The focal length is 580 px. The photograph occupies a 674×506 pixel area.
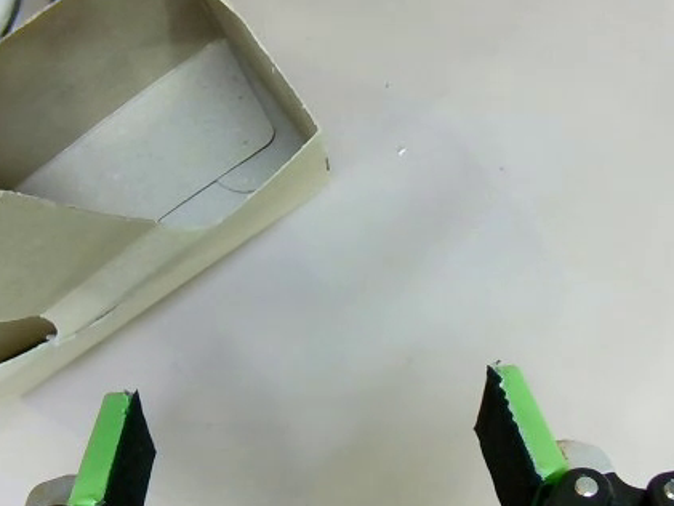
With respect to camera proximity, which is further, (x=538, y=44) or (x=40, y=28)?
(x=538, y=44)

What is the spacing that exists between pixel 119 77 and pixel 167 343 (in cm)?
11.8

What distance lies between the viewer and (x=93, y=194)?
25.1cm

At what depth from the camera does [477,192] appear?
24.2 cm

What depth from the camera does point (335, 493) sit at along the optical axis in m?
0.237

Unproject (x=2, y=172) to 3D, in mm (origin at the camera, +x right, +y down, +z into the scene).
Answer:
(-150, -37, 230)

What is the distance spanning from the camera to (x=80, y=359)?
24.7 centimetres

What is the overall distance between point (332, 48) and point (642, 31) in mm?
153

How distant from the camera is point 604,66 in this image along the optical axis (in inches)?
9.51

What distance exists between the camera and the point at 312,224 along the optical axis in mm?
245

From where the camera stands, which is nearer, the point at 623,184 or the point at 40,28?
the point at 40,28

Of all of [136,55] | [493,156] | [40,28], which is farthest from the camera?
[493,156]

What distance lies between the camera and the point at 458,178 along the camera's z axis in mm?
243

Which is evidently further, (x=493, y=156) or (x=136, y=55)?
(x=493, y=156)

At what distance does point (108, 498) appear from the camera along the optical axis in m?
0.097

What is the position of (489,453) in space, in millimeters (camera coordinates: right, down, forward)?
(37, 47, 129)

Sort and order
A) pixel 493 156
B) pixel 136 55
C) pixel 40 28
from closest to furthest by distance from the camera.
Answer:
1. pixel 40 28
2. pixel 136 55
3. pixel 493 156

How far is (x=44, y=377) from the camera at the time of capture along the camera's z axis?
0.784 feet

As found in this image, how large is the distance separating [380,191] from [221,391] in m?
0.109

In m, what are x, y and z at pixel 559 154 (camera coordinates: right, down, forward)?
(0.098, -0.043, 0.241)

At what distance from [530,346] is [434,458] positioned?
0.063m

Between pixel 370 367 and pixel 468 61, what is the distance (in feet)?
0.459

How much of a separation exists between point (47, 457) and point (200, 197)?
0.148 metres
